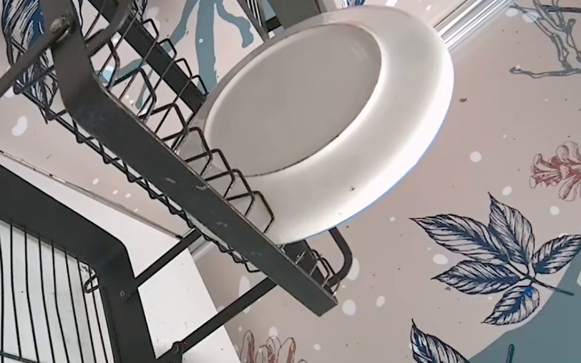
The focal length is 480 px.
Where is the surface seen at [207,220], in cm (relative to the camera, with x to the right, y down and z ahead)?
(-4.4, 1.9, 24.9)

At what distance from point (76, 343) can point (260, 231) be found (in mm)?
254

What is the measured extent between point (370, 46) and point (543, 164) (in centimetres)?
55.2

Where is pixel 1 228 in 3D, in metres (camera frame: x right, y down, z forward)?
(-0.285, 0.042, 0.427)

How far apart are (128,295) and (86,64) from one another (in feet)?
1.141

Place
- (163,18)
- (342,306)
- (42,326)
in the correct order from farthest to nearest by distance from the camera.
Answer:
(342,306)
(163,18)
(42,326)

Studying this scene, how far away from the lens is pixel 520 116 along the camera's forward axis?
0.837 metres

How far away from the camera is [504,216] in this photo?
79.2 cm

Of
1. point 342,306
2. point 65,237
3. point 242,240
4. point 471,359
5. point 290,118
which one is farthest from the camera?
point 342,306

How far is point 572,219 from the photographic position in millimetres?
759

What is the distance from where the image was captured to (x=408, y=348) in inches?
30.51

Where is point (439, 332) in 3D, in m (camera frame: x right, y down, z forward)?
(0.214, 0.215, 0.768)

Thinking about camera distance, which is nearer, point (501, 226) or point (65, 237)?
point (65, 237)

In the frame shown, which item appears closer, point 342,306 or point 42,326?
point 42,326

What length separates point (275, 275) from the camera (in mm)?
308

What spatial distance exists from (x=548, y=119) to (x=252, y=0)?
1.794 feet

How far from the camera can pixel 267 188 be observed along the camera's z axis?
12.04 inches

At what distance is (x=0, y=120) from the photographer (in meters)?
0.551

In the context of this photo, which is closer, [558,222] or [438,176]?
[558,222]

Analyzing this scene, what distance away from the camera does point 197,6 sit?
0.631m

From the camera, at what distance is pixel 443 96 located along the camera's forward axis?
0.307 meters

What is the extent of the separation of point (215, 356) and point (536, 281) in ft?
1.528

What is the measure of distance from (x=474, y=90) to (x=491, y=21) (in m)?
0.118
